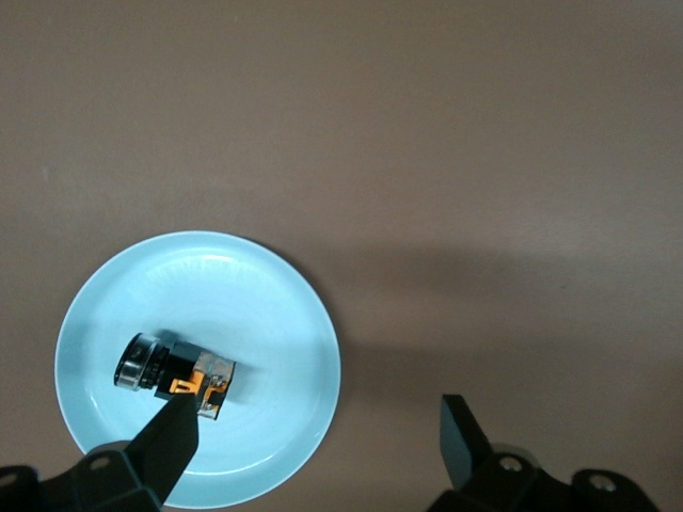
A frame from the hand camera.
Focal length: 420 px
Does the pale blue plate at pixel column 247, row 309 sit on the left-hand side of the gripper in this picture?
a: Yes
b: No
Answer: a
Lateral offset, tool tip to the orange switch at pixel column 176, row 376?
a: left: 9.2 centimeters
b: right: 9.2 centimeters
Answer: a
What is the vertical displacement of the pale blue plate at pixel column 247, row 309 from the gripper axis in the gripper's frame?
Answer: up: 1.8 centimeters
